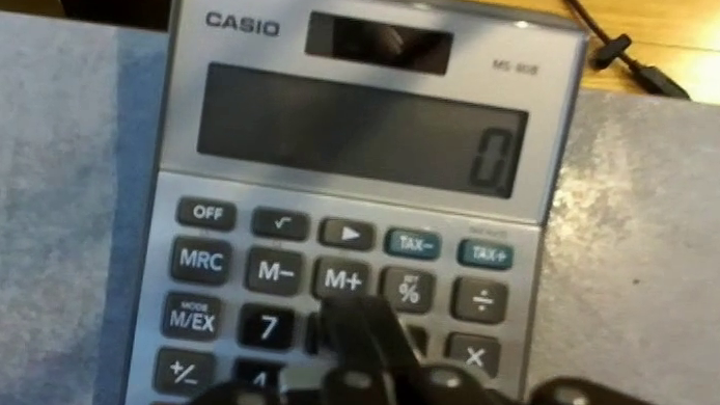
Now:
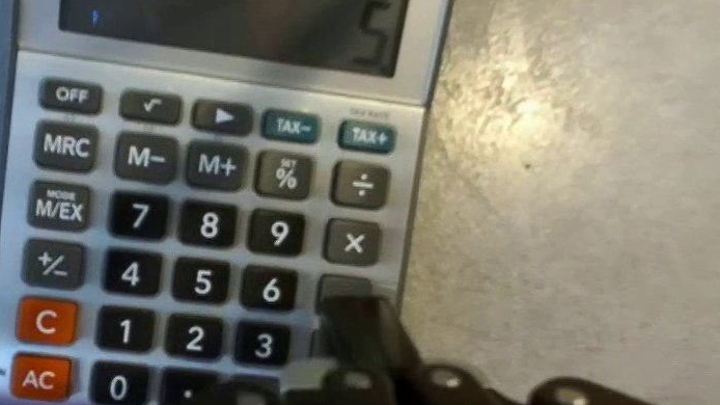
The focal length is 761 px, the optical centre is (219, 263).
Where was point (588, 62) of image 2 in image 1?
[690, 183]
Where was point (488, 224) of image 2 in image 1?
[598, 338]
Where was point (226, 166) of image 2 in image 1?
[352, 281]
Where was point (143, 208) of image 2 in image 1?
[272, 320]
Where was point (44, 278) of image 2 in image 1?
[175, 386]
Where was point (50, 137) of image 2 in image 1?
[186, 252]
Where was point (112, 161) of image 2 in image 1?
[243, 274]
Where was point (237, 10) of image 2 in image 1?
[363, 136]
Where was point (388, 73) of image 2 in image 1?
[505, 194]
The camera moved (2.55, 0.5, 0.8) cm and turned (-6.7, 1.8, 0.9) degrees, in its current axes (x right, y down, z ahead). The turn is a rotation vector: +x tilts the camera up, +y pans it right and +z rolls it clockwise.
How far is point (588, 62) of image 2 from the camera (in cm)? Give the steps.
Same point in image 1: (690, 183)
Lens distortion: small
Without the rotation = (690, 183) rotated by (6.7, -1.8, -0.9) degrees = (664, 87)
Shift in x = 664 - 588 = 76 px
Pixels from centre = 664 - 219 = 445 px
Depth = (focal length × move right - pixels from centre × move ahead) / shift = (761 × 2.55 - 445 × 0.8) / 76 = (1940.55 - 356) / 76 = 1584.55 / 76 = 20.8 cm
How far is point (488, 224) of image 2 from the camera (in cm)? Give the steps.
Same point in image 1: (598, 338)
Lens distortion: small
Without the rotation = (598, 338) rotated by (6.7, -1.8, -0.9) degrees = (568, 243)
Shift in x = 568 - 488 = 80 px
Pixels from centre = 568 - 219 = 349 px
Depth = (focal length × move right - pixels from centre × move ahead) / shift = (761 × 2.55 - 349 × 0.8) / 80 = (1940.55 - 279.2) / 80 = 1661.35 / 80 = 20.8 cm
